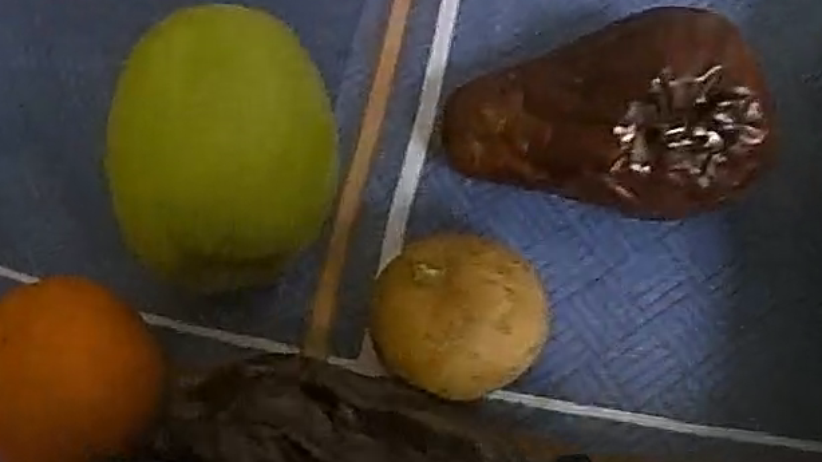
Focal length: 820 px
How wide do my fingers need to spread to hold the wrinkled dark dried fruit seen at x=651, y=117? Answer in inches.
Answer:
1.1
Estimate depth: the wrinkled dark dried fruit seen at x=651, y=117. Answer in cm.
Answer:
11.5
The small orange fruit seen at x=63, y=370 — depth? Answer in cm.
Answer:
11.9
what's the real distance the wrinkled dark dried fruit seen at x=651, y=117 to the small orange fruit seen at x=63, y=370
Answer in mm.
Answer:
96
